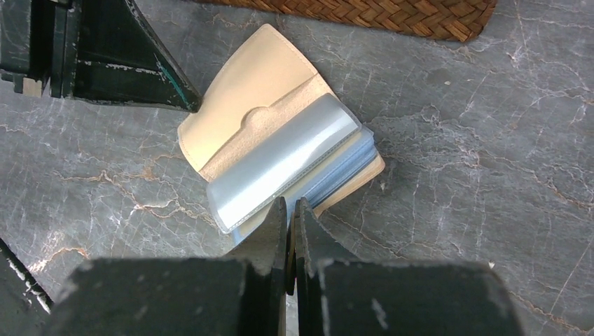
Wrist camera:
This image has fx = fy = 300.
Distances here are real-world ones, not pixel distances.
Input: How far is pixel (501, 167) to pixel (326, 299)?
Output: 7.1 inches.
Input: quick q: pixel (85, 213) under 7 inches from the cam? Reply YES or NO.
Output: NO.
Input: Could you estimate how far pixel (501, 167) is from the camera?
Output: 6.7 inches.
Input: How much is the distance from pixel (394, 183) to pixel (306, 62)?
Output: 3.9 inches.
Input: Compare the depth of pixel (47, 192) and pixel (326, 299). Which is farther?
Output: Pixel (47, 192).
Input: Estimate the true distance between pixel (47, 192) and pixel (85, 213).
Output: 2.0 inches.
